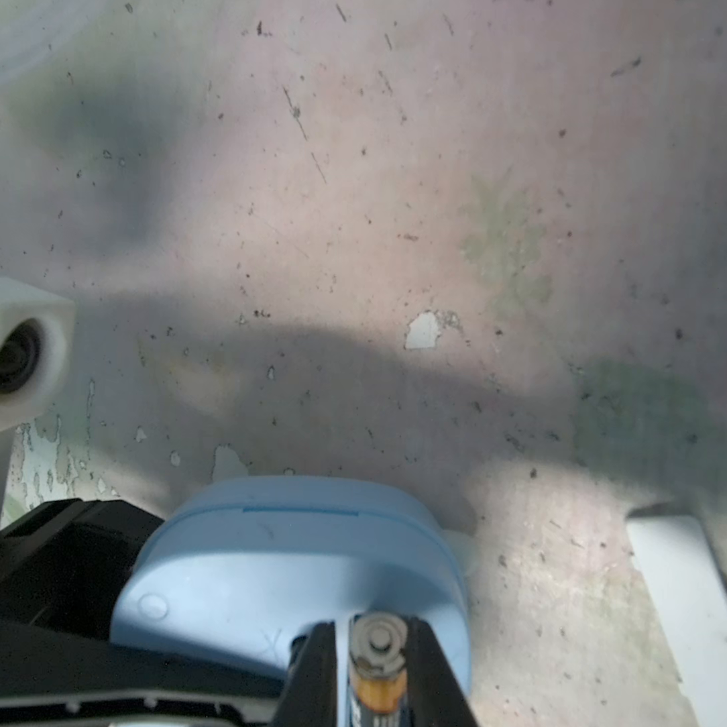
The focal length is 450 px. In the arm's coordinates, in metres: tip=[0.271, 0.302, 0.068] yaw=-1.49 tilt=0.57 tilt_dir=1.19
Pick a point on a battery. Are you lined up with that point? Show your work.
Battery: at (378, 668)
Going straight down, the gripper lands at: (449, 522)
Gap right in the image ≈ 0.011 m (measured in the arm's xy plane; from this camera angle, the point appears left of the landing spot)
Gap up in the image ≈ 0.010 m (measured in the arm's xy plane; from this camera angle, the point appears below the landing spot)
Image right, in the arm's axes = (cos(yaw), sin(yaw)) = (cos(-1.49), sin(-1.49)) = (0.081, -0.997)
Image up, in the arm's axes = (-sin(yaw), cos(yaw)) = (0.997, 0.081)
Move = gap right * image right + gap up * image up = 0.011 * (0.081, -0.997) + 0.010 * (0.997, 0.081) = (0.011, -0.010) m
New position = tip + move = (0.271, 0.302) + (0.011, -0.010) = (0.282, 0.292) m
Distance to move = sqrt(0.011^2 + (-0.010)^2) = 0.015 m
Lined up (within 0.02 m)? 0.015 < 0.02, so yes
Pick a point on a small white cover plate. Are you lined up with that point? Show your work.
Small white cover plate: at (699, 620)
Going straight down, the gripper lands at: (449, 522)
Gap right in the image ≈ 0.064 m
Gap up in the image ≈ -0.006 m
Image right, in the arm's axes = (cos(yaw), sin(yaw)) = (cos(-1.49), sin(-1.49)) = (0.081, -0.997)
Image up, in the arm's axes = (-sin(yaw), cos(yaw)) = (0.997, 0.081)
Move = gap right * image right + gap up * image up = 0.064 * (0.081, -0.997) + (-0.006) * (0.997, 0.081) = (-0.001, -0.064) m
New position = tip + move = (0.271, 0.302) + (-0.001, -0.064) = (0.270, 0.238) m
Distance to move = sqrt((-0.001)^2 + (-0.064)^2) = 0.064 m
Lined up (within 0.02 m)? 0.064 >= 0.02, so no
